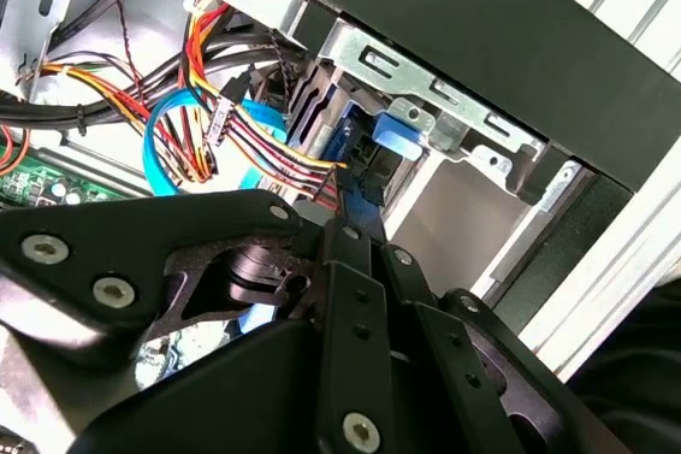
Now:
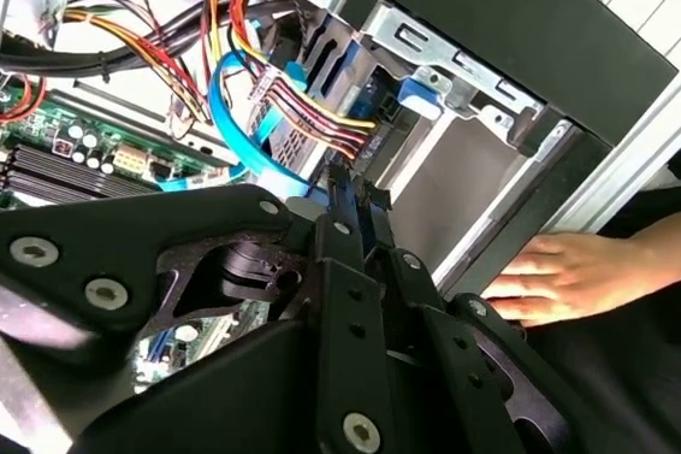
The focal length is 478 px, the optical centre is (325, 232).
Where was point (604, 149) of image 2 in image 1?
[623, 195]
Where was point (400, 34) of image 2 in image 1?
[365, 58]
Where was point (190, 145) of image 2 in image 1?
hidden
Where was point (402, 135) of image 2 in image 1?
[383, 180]
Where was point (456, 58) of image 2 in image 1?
[434, 86]
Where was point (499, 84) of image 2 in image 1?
[489, 118]
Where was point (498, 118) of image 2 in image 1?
[493, 161]
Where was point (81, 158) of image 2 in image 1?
hidden
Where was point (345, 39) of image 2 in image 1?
[326, 84]
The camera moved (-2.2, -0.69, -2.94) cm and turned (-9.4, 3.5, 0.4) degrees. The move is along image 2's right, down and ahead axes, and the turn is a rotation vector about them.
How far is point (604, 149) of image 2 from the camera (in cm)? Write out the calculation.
Same point in image 1: (623, 195)
Lens distortion: small
Corrected for the turn = (623, 195) rotated by (9.4, -3.5, -0.4) degrees = (590, 115)
Shift in y = 115 - 149 = -34 px
Pixels from centre = 115 - 232 = -117 px
Depth = (focal length × move down - pixels from centre × move ahead) / shift = (478 × (-0.69) - (-117) × (-2.94)) / (-34) = (-329.82 - 343.98) / (-34) = -673.8 / (-34) = 19.8 cm
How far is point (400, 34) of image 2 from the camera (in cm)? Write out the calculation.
Same point in image 1: (365, 58)
Lens distortion: small
Corrected for the turn = (365, 58) rotated by (9.4, -3.5, -0.4) degrees = (336, -37)
Shift in y = -37 - 34 = -71 px
Pixels from centre = -37 - 232 = -269 px
Depth = (focal length × move down - pixels from centre × move ahead) / shift = (478 × (-0.69) - (-269) × (-2.94)) / (-71) = (-329.82 - 790.86) / (-71) = -1120.68 / (-71) = 15.8 cm
